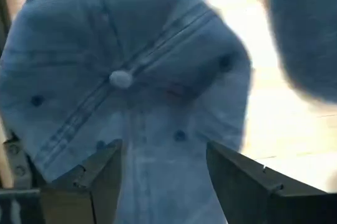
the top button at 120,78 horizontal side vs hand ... left
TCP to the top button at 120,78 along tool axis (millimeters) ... 54
